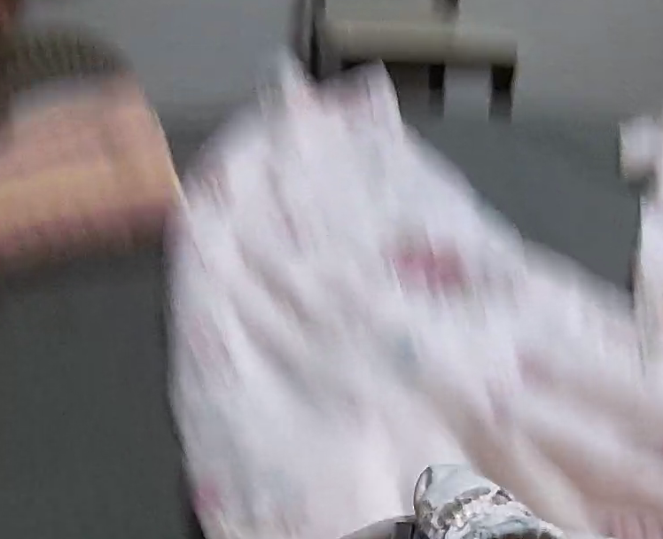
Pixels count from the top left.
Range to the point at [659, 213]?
That's 17.7 inches.
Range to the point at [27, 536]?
That's 8.6 inches.
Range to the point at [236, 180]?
That's 16.9 inches.
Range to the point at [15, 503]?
That's 9.1 inches.
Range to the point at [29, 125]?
That's 18.3 inches.
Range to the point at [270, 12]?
That's 64.8 inches.
